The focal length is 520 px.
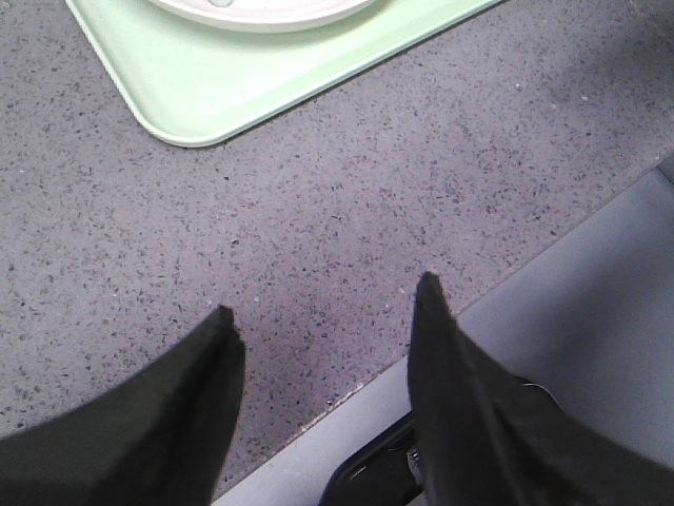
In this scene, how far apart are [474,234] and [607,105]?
130mm

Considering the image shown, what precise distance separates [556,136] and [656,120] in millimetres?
69

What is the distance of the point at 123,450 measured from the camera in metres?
0.066

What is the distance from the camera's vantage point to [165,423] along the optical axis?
7.6cm

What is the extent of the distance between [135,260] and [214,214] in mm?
46

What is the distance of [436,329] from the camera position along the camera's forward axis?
0.111 m

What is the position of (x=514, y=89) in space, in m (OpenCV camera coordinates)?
(0.111, -0.088, 0.328)

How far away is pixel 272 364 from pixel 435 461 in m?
0.161

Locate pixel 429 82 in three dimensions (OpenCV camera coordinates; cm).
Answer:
(5.7, -9.2, 32.4)

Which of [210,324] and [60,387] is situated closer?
[210,324]

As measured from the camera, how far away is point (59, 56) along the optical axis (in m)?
0.305

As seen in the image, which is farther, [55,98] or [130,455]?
[55,98]

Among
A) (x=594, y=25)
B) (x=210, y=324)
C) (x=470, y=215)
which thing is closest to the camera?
(x=210, y=324)

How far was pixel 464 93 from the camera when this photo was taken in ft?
1.061

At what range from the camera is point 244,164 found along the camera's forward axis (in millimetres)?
292

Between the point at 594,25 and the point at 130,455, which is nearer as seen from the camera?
the point at 130,455

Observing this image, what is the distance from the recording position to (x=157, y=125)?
0.949 ft

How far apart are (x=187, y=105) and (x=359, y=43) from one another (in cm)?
11.4

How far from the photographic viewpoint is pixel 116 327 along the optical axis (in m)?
0.255

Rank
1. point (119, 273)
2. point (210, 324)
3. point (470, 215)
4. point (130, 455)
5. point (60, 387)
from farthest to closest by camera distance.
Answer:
point (470, 215) → point (119, 273) → point (60, 387) → point (210, 324) → point (130, 455)

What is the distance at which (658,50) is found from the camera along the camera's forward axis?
349mm

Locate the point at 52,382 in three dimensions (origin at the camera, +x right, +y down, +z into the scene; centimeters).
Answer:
(-13.4, 7.1, 24.3)

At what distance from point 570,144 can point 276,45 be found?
190 millimetres
